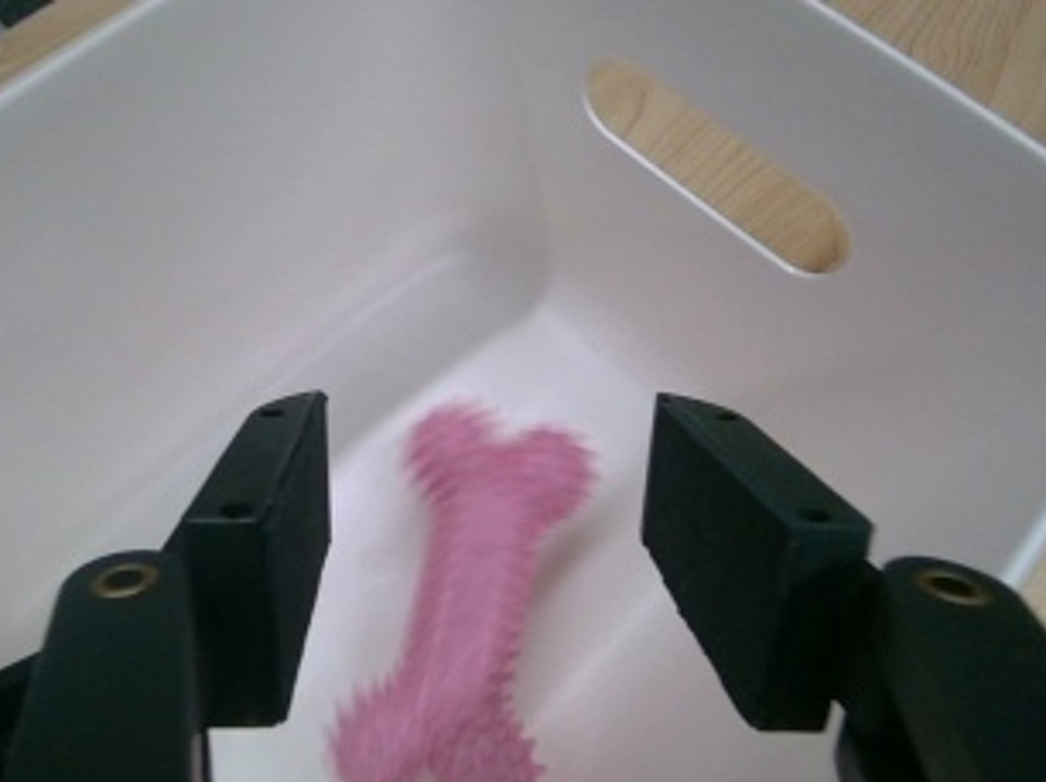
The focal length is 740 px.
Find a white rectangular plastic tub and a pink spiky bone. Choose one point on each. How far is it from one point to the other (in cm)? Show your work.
White rectangular plastic tub: at (288, 196), depth ≈ 22.1 cm
Pink spiky bone: at (428, 722), depth ≈ 23.0 cm
Difference across the image ≈ 16.6 cm
Depth difference = 23.0 - 22.1 = 0.9 cm
Total distance = sqrt(difference across the image^2 + depth difference^2) = sqrt(16.6^2 + 0.9^2) = 16.6 cm
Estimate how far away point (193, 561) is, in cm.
7.4
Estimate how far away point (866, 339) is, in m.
0.187
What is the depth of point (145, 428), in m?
0.249
